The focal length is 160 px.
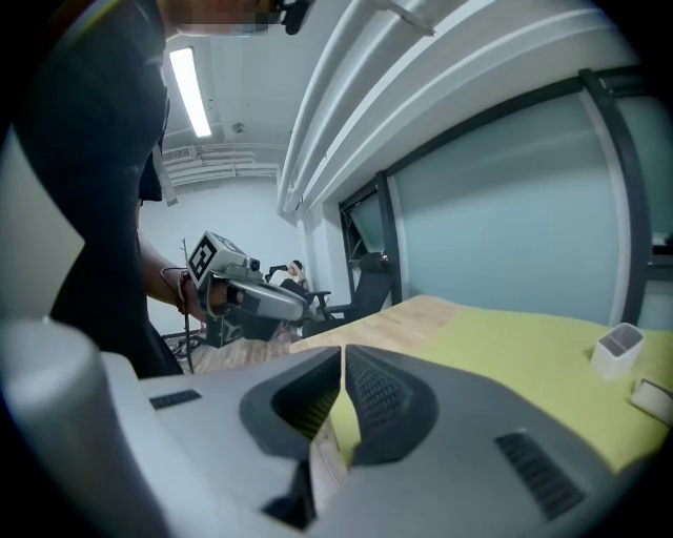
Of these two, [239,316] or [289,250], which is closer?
[239,316]

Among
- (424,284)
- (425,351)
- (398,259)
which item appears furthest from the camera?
(398,259)

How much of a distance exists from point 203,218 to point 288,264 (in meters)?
1.730

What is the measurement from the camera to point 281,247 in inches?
106.89

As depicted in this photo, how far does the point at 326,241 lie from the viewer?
2.124m

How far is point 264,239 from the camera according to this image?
2596mm

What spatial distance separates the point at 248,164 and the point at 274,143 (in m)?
0.596

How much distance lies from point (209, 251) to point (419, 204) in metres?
1.365

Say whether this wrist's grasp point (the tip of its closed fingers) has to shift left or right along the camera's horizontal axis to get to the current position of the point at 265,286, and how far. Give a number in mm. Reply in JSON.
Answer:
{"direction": "left", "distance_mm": 104}

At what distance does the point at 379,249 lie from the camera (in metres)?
2.036

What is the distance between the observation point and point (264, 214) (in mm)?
2595

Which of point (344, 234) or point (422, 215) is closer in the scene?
point (422, 215)

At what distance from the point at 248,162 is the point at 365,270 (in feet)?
8.449

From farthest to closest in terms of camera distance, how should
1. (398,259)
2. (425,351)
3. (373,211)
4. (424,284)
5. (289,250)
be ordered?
(289,250) > (373,211) > (398,259) > (424,284) > (425,351)

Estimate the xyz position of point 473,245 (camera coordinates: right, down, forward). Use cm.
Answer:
(85.3, -13.2, 84.6)

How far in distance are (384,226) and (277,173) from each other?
2.098m

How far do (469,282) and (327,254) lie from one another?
1657 mm

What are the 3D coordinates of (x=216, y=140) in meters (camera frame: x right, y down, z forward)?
(-2.010, -2.018, 1.737)

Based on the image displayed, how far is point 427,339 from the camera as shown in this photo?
0.454 m

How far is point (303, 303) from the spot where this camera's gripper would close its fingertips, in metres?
0.088

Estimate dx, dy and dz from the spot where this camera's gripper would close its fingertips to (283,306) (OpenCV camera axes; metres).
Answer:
(-0.060, -0.006, 0.067)

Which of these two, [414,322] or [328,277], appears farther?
[328,277]

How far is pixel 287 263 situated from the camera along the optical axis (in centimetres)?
274.8

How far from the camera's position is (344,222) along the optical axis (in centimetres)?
219.9

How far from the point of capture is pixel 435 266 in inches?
44.90

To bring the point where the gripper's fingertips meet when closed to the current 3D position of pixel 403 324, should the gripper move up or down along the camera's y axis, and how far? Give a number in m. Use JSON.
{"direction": "down", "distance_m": 0.181}

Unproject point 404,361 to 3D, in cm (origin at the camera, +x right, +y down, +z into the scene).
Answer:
(3.5, 5.3, 7.6)
